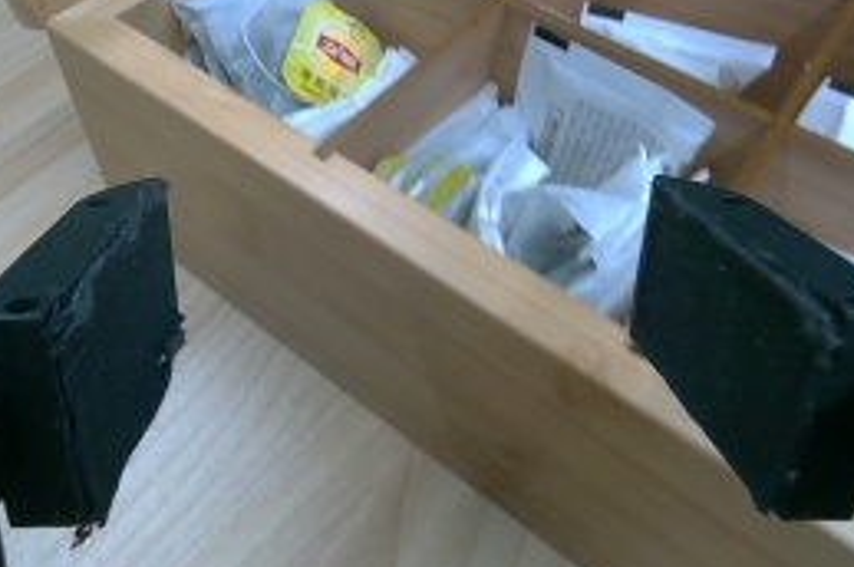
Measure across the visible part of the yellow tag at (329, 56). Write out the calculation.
Real size ≈ 2.3 cm
Edges: (294, 39), (368, 76)
Size in the image = √((368 - 294)² + (76 - 39)²) = 83 px
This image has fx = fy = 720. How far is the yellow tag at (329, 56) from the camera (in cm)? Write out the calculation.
Distance from the camera = focal length · real size / size in the image = 720 · 2.3 / 83 = 20.0 cm
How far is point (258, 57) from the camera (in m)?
0.184
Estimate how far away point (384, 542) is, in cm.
17.1
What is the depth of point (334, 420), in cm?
18.9
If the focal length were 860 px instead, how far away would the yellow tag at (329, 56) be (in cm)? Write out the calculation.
Distance from the camera = focal length · real size / size in the image = 860 · 2.3 / 83 = 23.8 cm
